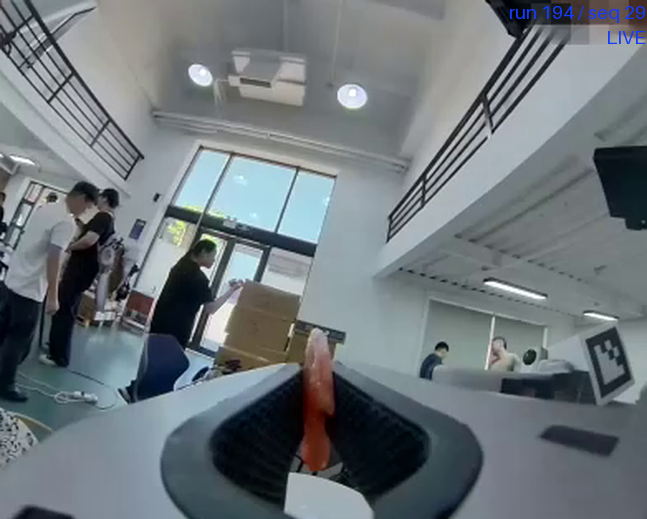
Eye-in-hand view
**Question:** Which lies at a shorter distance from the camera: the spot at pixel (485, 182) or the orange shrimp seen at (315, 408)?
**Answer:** The orange shrimp seen at (315, 408)

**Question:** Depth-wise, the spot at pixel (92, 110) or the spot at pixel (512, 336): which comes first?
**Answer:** The spot at pixel (92, 110)

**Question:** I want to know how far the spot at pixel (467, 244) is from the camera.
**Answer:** 2.76 m

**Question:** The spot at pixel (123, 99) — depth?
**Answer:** 3.46 m

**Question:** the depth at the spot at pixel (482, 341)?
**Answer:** 4.28 m

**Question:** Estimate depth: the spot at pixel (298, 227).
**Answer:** 4.81 m

